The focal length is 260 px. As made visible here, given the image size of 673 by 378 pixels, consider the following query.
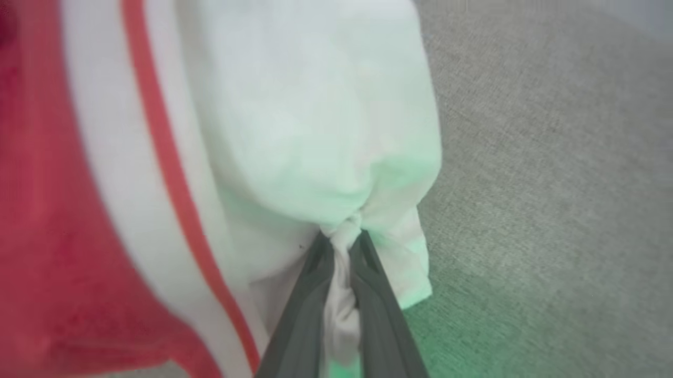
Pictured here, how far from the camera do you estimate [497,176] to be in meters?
0.113

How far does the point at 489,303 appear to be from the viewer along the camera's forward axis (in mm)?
99

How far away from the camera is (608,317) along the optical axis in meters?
0.097

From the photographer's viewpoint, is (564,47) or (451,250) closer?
(451,250)

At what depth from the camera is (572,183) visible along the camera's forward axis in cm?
11.3

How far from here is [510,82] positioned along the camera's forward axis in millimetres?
130

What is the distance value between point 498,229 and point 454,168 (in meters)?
0.031

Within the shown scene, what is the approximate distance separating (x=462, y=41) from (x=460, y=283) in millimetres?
125

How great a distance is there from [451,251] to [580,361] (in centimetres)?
6.2

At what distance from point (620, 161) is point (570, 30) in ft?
0.288

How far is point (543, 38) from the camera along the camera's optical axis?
0.142 metres

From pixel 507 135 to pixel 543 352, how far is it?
0.296ft

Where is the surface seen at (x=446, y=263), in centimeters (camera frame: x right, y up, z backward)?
(4.4, -2.9, -10.3)

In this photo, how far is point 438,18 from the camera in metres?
0.144

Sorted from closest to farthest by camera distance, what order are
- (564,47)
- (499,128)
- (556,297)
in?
(556,297)
(499,128)
(564,47)

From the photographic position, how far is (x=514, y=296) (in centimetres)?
9.9

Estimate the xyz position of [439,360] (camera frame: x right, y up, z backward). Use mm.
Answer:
(38, -63, -95)

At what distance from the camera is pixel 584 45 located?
0.469 ft

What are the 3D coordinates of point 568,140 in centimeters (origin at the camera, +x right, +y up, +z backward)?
(11.0, 2.4, -12.0)

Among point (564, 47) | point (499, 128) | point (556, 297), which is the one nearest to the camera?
point (556, 297)

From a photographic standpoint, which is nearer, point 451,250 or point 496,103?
point 451,250

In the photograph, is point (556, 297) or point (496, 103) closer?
point (556, 297)

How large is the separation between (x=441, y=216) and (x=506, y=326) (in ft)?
0.155
